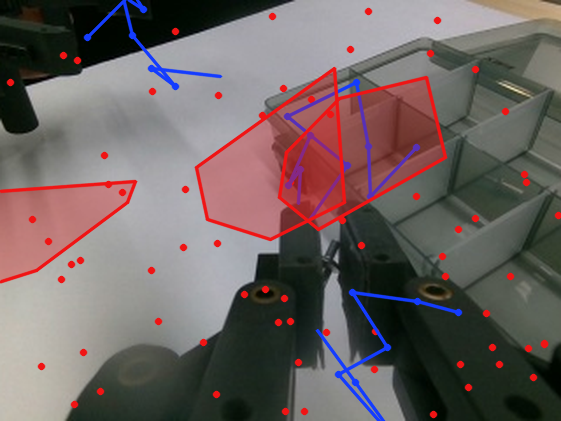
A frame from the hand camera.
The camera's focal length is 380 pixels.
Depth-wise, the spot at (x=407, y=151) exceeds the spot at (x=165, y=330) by 2 inches.
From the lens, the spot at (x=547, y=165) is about 8 inches away.
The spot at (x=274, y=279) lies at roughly 3 inches from the camera.
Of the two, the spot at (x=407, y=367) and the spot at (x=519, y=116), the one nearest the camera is the spot at (x=407, y=367).
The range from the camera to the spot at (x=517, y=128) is 8 inches.
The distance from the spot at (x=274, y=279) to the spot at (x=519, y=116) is 7 inches.
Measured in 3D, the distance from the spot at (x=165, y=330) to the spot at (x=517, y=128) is 8 inches.
